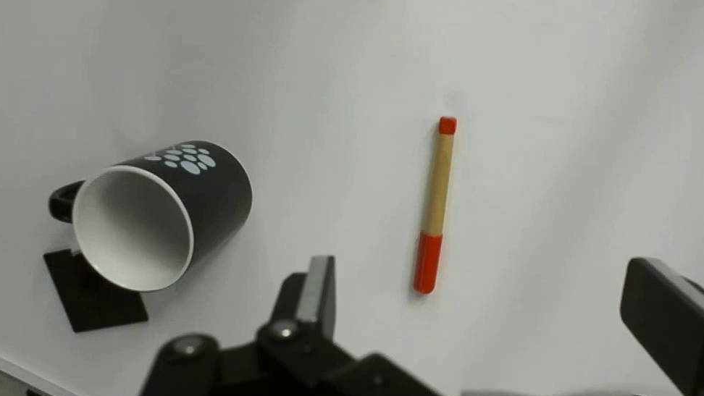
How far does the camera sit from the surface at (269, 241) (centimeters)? ~43.9 centimeters
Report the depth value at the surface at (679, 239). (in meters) ~0.375 meters
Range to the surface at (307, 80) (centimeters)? ~40.2 centimeters
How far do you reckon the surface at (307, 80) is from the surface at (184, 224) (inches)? ~5.5 inches
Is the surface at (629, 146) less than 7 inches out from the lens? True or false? False
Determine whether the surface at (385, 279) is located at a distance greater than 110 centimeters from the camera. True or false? False
